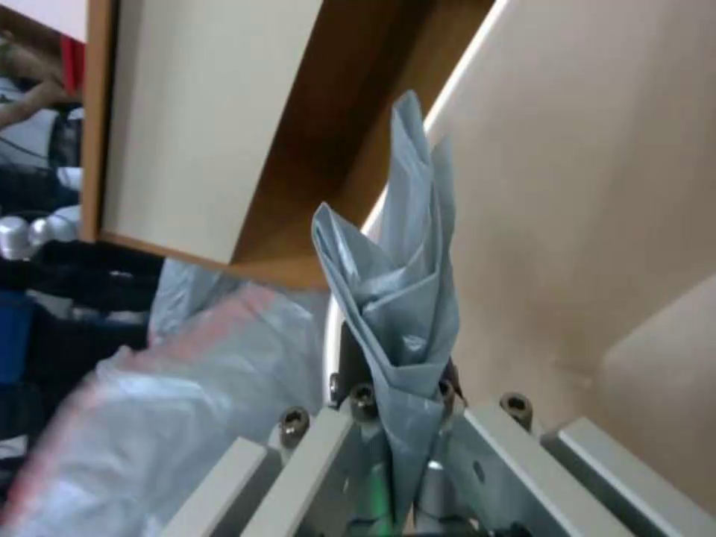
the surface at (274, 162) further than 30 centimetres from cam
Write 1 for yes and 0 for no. 1
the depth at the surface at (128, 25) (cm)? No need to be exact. ~30 centimetres
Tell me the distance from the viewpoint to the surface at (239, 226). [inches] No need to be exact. ~18 inches
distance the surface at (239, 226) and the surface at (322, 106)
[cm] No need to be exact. ~34 centimetres
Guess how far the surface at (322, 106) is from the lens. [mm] ~723 millimetres
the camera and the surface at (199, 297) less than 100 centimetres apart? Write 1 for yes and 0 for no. 1
